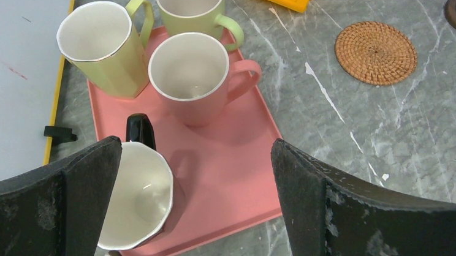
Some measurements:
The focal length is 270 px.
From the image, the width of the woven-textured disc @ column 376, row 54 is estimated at 4.3 inches.
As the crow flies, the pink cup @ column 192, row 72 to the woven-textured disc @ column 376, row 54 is 10.3 inches.
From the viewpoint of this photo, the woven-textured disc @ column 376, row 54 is 14.4 inches away.
